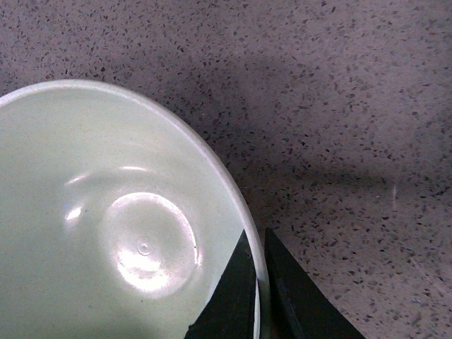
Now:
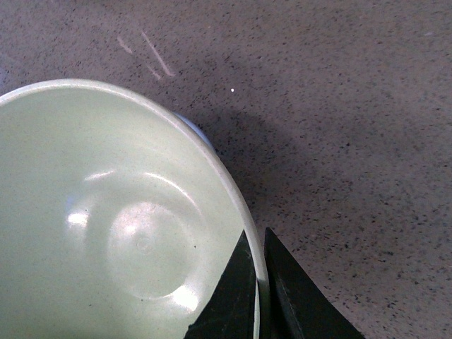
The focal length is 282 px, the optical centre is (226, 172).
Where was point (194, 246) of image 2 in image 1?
moved
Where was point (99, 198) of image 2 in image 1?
moved
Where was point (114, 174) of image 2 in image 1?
moved
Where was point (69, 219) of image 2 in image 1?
moved
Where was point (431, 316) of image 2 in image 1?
hidden
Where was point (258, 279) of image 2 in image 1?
on the gripper
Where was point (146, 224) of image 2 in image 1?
moved
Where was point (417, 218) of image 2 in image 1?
hidden
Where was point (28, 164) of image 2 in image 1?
moved
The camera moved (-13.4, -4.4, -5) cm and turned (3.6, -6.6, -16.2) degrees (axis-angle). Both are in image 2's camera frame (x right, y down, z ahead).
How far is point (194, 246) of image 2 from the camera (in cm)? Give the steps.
Same point in image 1: it moved, so can't triangulate
Depth by eye ≈ 13.5 cm
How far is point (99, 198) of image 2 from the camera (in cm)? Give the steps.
Same point in image 1: it moved, so can't triangulate
Depth by eye ≈ 14.3 cm
